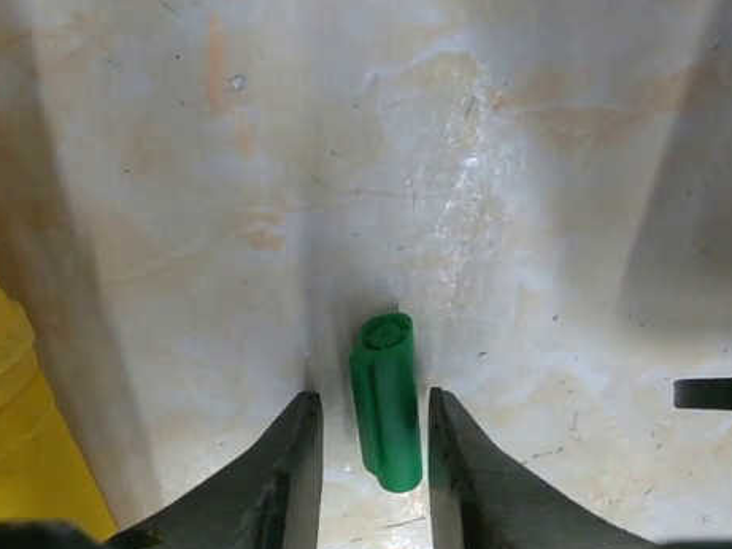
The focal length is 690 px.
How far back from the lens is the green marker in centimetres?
approx. 14 cm

